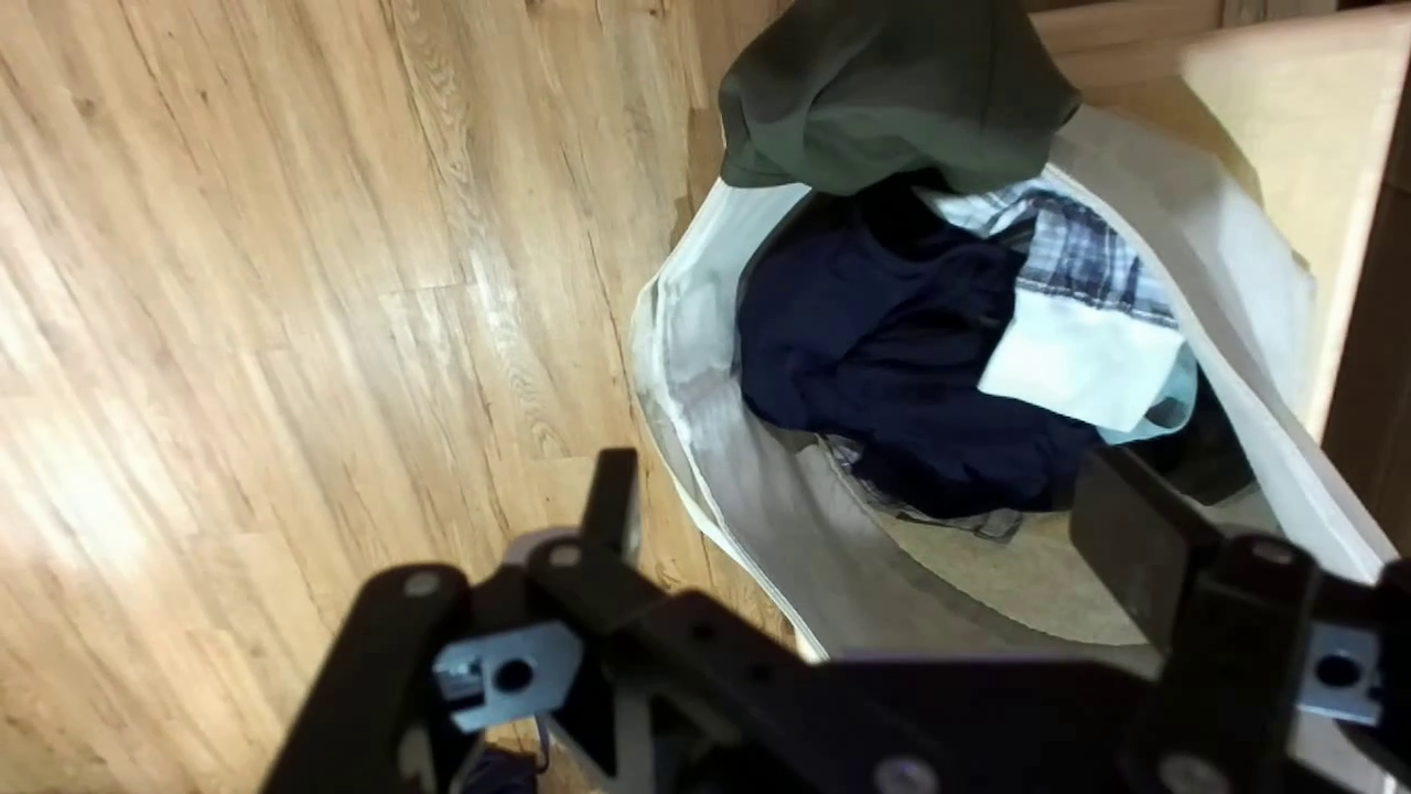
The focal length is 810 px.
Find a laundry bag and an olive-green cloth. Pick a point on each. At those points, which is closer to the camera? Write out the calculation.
Laundry bag: pixel (776, 505), depth ≈ 50.9 cm
Olive-green cloth: pixel (879, 89), depth ≈ 34.2 cm
Depths: 34.2 < 50.9
Closer to the camera: olive-green cloth
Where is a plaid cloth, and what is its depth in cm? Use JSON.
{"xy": [1085, 268], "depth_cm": 45.4}
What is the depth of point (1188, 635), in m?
0.09
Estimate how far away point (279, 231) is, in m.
1.25
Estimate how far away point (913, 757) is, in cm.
7.1
